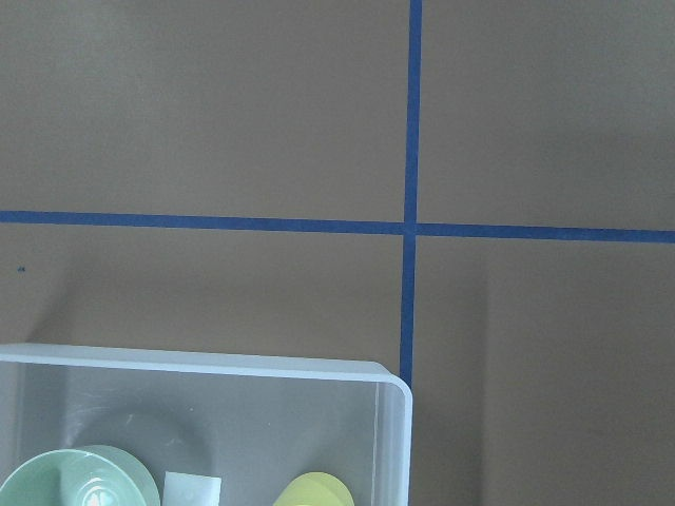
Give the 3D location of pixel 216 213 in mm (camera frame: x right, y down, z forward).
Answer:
(-98, -34, 395)

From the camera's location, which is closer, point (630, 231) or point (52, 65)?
point (630, 231)

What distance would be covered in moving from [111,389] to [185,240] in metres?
0.132

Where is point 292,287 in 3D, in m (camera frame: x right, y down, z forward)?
(-0.036, 0.025, 0.390)

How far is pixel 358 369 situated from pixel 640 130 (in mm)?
289

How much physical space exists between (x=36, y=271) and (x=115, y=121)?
13.8 cm

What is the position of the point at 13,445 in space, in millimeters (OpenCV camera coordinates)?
(-262, 153, 393)

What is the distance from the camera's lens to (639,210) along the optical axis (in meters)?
0.381

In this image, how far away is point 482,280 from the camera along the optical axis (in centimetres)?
38.4

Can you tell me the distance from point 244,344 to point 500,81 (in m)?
0.292

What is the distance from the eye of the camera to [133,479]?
1.159ft

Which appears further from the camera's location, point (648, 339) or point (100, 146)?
point (100, 146)

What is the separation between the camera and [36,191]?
40.3 centimetres

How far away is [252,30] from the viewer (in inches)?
15.80

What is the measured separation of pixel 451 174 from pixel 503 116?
0.062 m

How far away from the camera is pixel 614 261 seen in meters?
0.380

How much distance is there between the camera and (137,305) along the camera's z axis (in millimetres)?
394

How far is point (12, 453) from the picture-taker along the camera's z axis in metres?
0.393

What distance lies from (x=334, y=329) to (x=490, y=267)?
0.132 meters

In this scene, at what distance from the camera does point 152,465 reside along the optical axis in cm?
38.8
